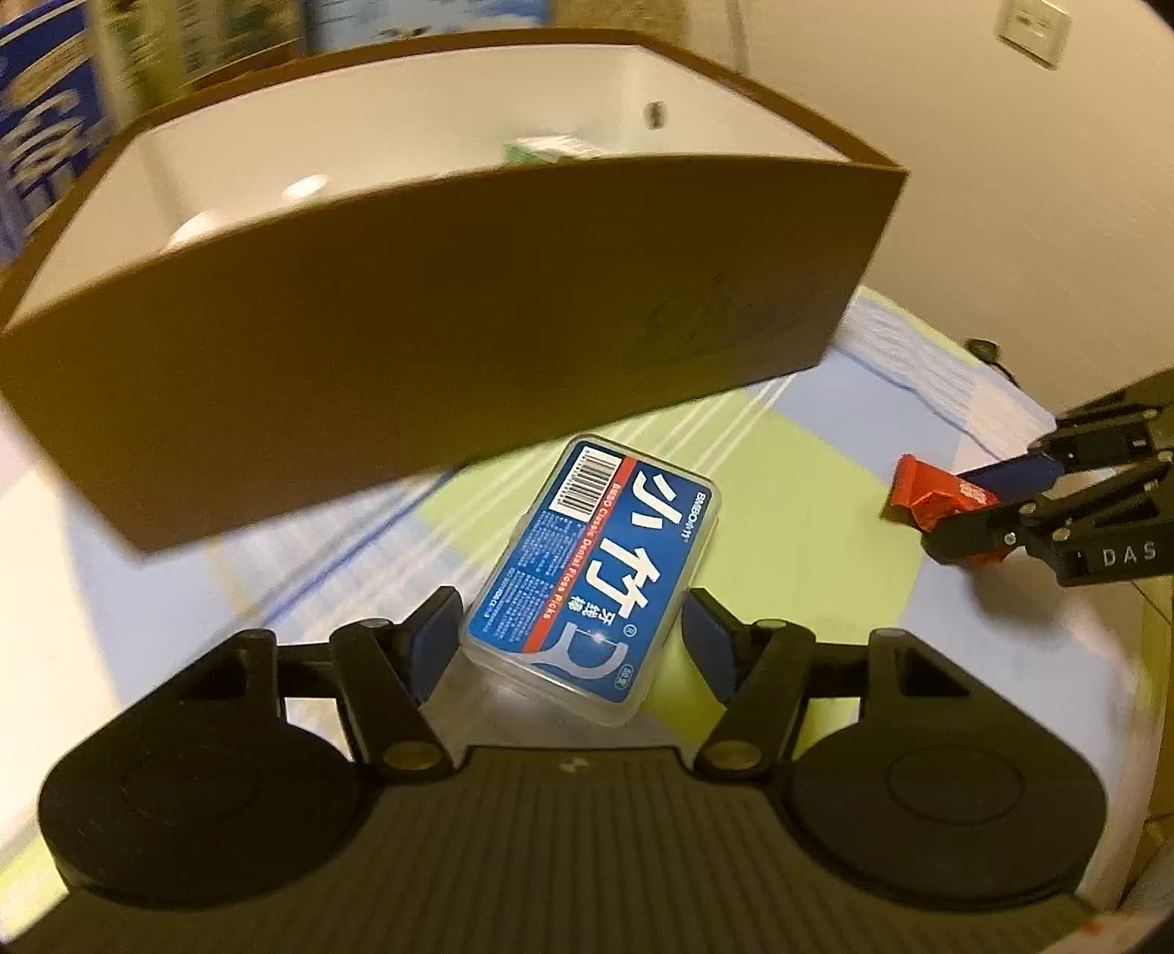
Judging by eye, the blue label at pixel 580,594 is 14.1 centimeters from the camera.
The real width of the blue label at pixel 580,594 is roughly 4.5 centimeters.
